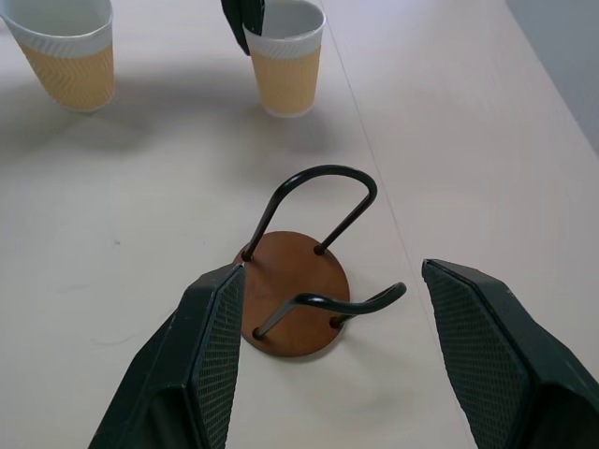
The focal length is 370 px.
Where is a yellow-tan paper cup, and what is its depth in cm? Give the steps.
Location: (285, 53)
Opposite edges: (251, 53), (318, 62)
Apparent size = sqrt((318 - 251)^2 + (62 - 53)^2) = 68 px
True size ≈ 6.1 cm
Depth = focal length * true size / apparent size = 370 * 6.1 / 68 = 33.2 cm
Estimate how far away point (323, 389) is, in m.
0.279
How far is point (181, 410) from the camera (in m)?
0.061
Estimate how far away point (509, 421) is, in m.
0.065
